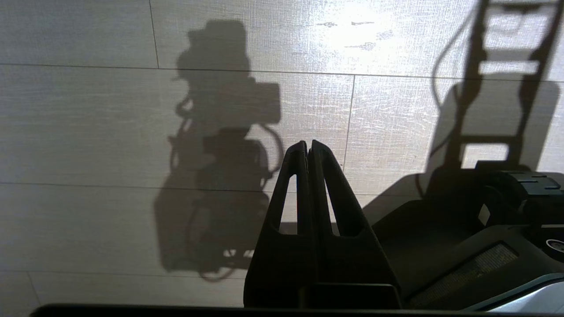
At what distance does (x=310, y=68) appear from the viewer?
0.41 m

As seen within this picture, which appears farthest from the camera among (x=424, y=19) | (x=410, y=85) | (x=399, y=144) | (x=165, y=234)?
(x=165, y=234)

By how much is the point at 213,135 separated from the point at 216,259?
0.807ft

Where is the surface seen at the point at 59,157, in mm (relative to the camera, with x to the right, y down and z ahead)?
(-372, -5, 474)

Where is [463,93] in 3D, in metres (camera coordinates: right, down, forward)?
(0.265, -0.098, 0.419)

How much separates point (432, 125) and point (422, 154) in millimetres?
48

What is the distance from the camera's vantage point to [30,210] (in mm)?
517

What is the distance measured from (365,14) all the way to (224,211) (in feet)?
1.23

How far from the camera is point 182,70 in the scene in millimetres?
415

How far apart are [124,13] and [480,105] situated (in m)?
0.52

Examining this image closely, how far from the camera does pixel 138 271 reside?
561 mm

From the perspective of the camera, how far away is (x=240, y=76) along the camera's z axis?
0.42m

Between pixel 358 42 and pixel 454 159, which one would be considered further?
pixel 454 159

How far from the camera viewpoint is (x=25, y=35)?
403mm

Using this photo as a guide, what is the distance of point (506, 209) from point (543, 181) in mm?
69

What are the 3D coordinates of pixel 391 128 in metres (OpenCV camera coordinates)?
(0.167, -0.049, 0.441)

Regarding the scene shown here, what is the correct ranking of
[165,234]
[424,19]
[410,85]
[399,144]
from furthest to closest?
[165,234] > [399,144] > [410,85] > [424,19]

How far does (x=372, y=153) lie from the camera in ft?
1.50

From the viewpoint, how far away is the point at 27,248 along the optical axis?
0.55m

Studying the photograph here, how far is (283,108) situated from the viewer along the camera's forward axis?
433mm

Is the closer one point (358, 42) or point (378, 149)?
point (358, 42)

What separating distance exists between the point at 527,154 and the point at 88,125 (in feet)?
2.29

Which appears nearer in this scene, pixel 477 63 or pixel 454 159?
pixel 477 63
